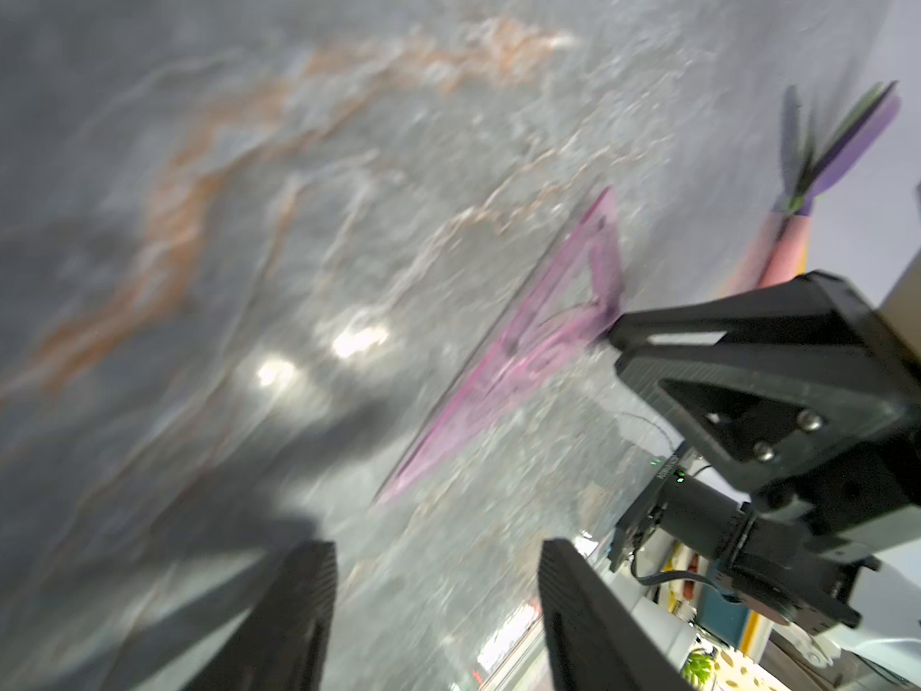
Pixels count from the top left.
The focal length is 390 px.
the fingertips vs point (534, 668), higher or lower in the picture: higher
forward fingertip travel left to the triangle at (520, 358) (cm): 5.3
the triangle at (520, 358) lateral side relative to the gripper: right
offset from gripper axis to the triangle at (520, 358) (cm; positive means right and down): 3.1, -2.3
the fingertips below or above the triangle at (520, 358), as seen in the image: below
